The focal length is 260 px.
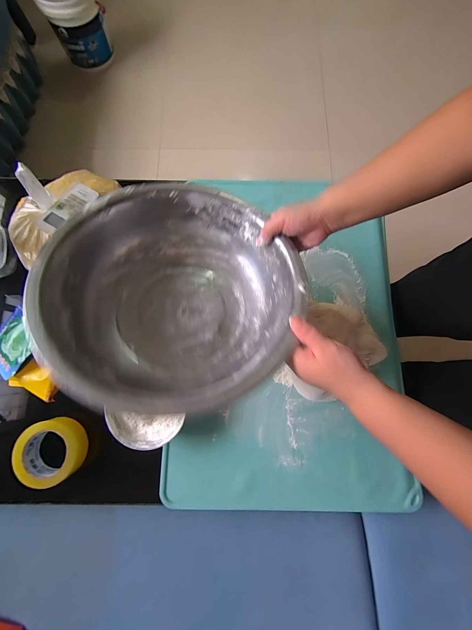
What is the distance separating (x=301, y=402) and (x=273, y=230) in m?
0.342

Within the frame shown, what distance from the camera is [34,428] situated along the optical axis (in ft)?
1.520

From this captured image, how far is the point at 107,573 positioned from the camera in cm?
49.3

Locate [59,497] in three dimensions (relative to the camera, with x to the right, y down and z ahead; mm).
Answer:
(-329, 340, 477)

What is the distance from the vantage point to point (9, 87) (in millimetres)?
1127

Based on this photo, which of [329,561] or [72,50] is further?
[72,50]

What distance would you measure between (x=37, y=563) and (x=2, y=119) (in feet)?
5.272

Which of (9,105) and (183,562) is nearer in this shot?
(183,562)

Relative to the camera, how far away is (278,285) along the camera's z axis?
0.391m

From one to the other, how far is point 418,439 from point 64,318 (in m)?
0.416

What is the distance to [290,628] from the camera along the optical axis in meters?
0.516

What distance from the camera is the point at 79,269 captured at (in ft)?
1.214

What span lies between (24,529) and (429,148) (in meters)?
0.930

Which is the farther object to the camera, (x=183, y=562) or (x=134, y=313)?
(x=183, y=562)

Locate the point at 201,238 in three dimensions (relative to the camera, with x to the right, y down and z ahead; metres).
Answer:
(-0.063, -0.140, 0.465)

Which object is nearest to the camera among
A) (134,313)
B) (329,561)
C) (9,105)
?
(134,313)

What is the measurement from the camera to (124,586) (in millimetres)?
484

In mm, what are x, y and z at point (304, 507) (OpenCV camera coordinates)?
(125, 356, 477)

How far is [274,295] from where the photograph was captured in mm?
403

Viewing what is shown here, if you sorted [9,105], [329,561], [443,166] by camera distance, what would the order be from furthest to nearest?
1. [9,105]
2. [329,561]
3. [443,166]

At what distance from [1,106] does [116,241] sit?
1330 millimetres

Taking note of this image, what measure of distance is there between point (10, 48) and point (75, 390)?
1708 millimetres

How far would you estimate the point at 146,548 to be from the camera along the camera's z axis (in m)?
0.516
